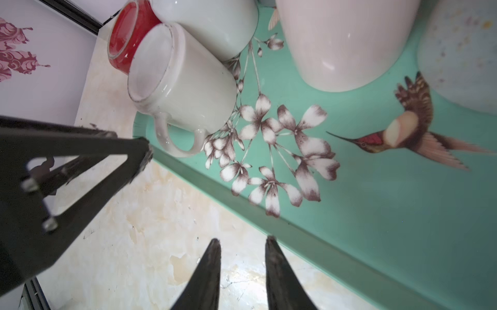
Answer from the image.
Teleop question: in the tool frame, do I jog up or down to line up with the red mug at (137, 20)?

Up

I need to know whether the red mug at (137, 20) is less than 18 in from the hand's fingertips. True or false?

True

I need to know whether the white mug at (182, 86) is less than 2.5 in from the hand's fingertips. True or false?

False

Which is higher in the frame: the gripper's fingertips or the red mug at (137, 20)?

The red mug at (137, 20)

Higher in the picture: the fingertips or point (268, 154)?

Point (268, 154)

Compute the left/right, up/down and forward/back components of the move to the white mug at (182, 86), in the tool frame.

2.1 in left, 2.6 in up, 3.8 in forward

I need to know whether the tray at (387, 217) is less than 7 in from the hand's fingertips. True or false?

True

